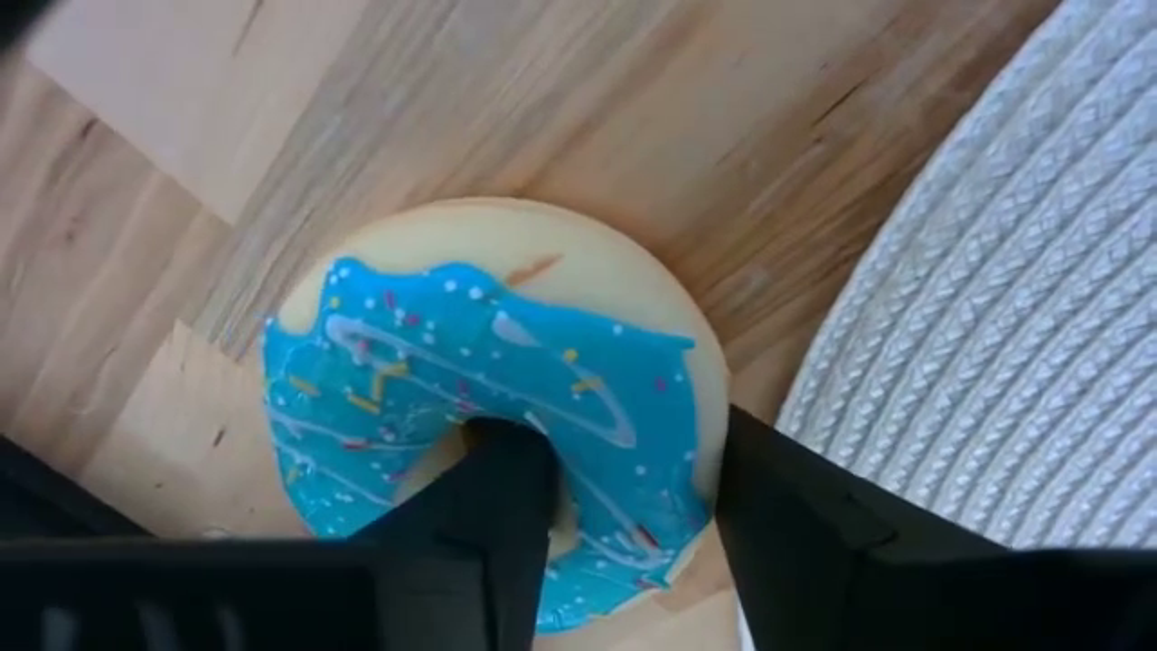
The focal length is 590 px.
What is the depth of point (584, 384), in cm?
8.1
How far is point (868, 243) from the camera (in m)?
0.095
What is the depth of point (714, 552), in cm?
13.4
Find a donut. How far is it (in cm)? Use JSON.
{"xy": [489, 308], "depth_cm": 7.8}
